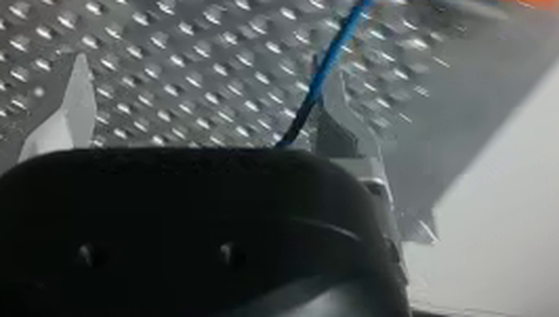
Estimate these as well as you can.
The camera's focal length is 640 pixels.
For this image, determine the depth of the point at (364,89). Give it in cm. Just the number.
30.4
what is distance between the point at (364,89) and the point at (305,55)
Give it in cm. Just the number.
3.6
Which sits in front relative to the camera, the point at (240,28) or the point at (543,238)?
point at (240,28)
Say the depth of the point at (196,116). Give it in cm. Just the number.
32.0
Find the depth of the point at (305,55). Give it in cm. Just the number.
28.7
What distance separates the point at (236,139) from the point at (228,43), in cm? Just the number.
6.7
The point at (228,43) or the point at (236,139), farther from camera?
point at (236,139)
